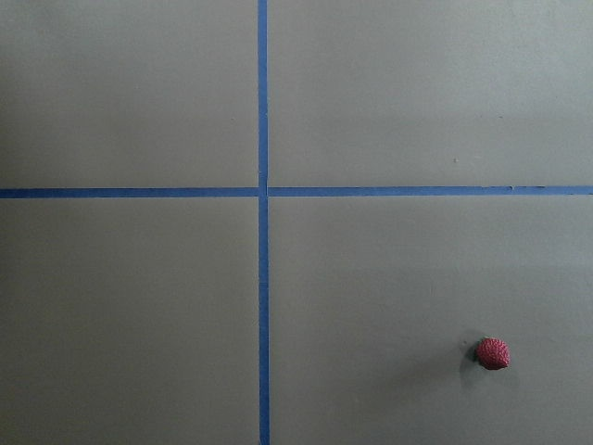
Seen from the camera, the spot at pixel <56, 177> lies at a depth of 44.6 centimeters.
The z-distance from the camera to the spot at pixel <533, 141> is 46.9 centimeters.
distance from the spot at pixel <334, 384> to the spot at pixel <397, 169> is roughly 23.2 centimeters
